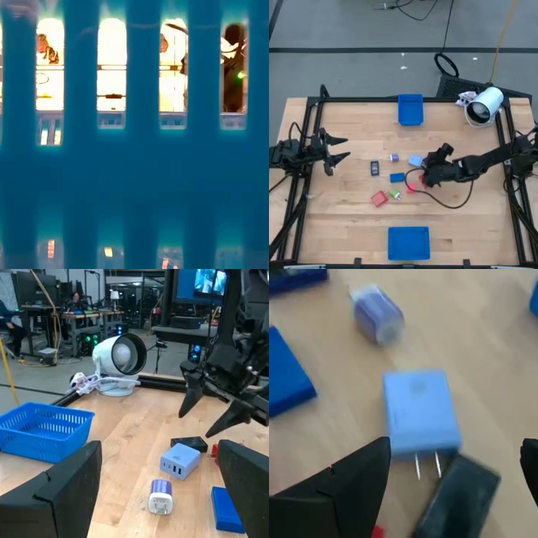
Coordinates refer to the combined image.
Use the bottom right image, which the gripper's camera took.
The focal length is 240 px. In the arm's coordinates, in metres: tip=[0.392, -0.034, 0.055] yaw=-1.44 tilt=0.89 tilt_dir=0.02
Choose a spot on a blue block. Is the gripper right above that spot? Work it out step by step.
Blue block: at (269, 370)
Where the gripper would land: (434, 475)
Offset right in the picture ≈ -0.112 m
Offset up in the picture ≈ 0.057 m
Picture right, in the arm's axes = (cos(yaw), sin(yaw)) = (cos(-1.44), sin(-1.44)) = (0.130, -0.991)
Picture up, in the arm's axes = (-sin(yaw), cos(yaw)) = (0.991, 0.130)
Move = offset right × picture right + offset up × picture up = -0.112 × (0.130, -0.991) + 0.057 × (0.991, 0.130) = (0.042, 0.118) m
Target = tip + move = (0.392, -0.034) + (0.042, 0.118) = (0.434, 0.084) m
Distance to move = √(0.042² + 0.118²) = 0.125 m
Lined up (within 0.02 m)? 0.125 ≥ 0.02, so no
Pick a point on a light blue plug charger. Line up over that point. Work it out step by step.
Light blue plug charger: at (421, 411)
Where the gripper would land: (434, 475)
Offset right in the picture ≈ -0.013 m
Offset up in the picture ≈ 0.033 m
Picture right, in the arm's axes = (cos(yaw), sin(yaw)) = (cos(-1.44), sin(-1.44)) = (0.130, -0.991)
Picture up, in the arm's axes = (-sin(yaw), cos(yaw)) = (0.991, 0.130)
Move = offset right × picture right + offset up × picture up = -0.013 × (0.130, -0.991) + 0.033 × (0.991, 0.130) = (0.031, 0.017) m
Target = tip + move = (0.392, -0.034) + (0.031, 0.017) = (0.423, -0.017) m
Distance to move = √(0.031² + 0.017²) = 0.035 m
Already lined up (within 0.02 m)? 0.035 ≥ 0.02, so no
